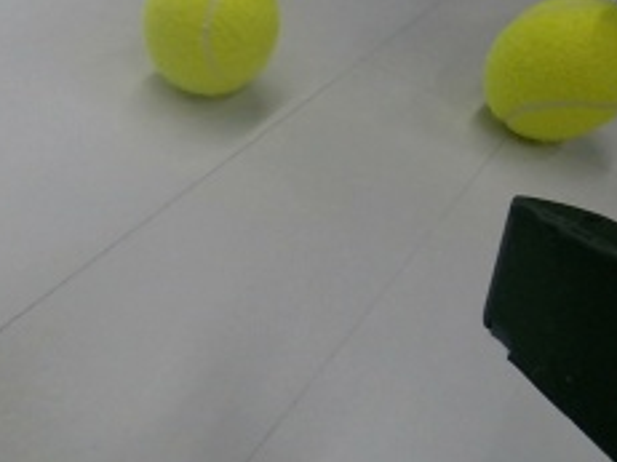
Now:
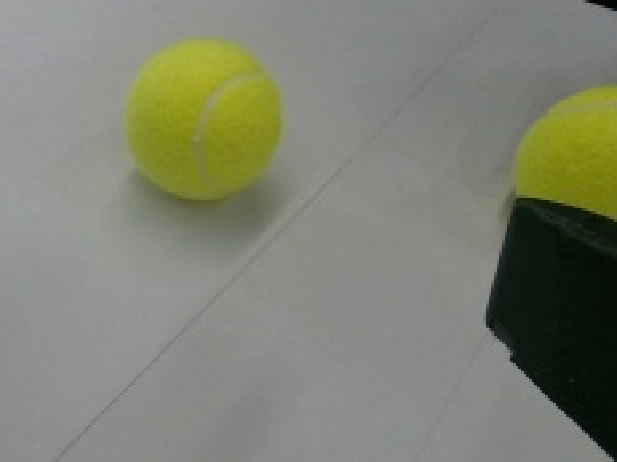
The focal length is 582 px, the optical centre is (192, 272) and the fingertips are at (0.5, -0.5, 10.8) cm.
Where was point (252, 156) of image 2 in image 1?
[252, 45]
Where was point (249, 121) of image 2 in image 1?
[250, 13]
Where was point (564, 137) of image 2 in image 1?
[523, 35]
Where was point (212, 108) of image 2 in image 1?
out of view
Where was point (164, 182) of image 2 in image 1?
[176, 75]
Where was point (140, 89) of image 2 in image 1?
out of view
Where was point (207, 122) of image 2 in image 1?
[214, 11]
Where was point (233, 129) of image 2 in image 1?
[236, 18]
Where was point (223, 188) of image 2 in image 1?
[228, 80]
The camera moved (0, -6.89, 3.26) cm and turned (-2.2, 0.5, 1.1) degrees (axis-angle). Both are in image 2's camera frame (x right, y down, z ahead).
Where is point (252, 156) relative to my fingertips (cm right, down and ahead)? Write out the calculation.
Match in image 1: (252, 45)
Lens distortion: small
Corrected for the turn = (252, 45) rotated by (2.2, -0.5, -1.1) degrees = (243, 18)
Parallax in y = 18 - 156 = -138 px
Pixels from centre = 18 - 272 = -254 px
Depth = (focal length * move down - pixels from centre * move ahead) / parallax = (582 * (-6.89) - (-254) * 3.26) / (-138) = (-4009.98 - (-828.04)) / (-138) = -3181.94 / (-138) = 23.1 cm
Right of the camera = (x - centre x) * depth / focal length = (252 - 192) * 23.1 / 582 = 2.4 cm
Down from the camera = (y - centre y) * depth / focal length = (156 - 272) * 23.1 / 582 = -4.6 cm
From the fingertips = (right, down, depth) - fingertips = (2.4, -4.6, 23.1) - (0.5, -0.5, 10.8) = (1.9, -4.1, 12.3) cm
Would closing now pinch that exact spot? no
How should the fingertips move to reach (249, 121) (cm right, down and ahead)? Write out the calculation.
Match in image 1: (250, 13)
Lens distortion: small
Corrected for the turn = (250, 13) rotated by (2.2, -0.5, -1.1) degrees = (241, -15)
Parallax in y = -15 - 121 = -136 px
Pixels from centre = -15 - 272 = -287 px
Depth = (focal length * move down - pixels from centre * move ahead) / parallax = (582 * (-6.89) - (-287) * 3.26) / (-136) = (-4009.98 - (-935.62)) / (-136) = -3074.36 / (-136) = 22.6 cm
Right of the camera = (x - centre x) * depth / focal length = (249 - 192) * 22.6 / 582 = 2.2 cm
Down from the camera = (y - centre y) * depth / focal length = (121 - 272) * 22.6 / 582 = -5.9 cm
From the fingertips = (right, down, depth) - fingertips = (2.2, -5.9, 22.6) - (0.5, -0.5, 10.8) = (1.7, -5.4, 11.8) cm
Would closing now pinch that exact spot? no
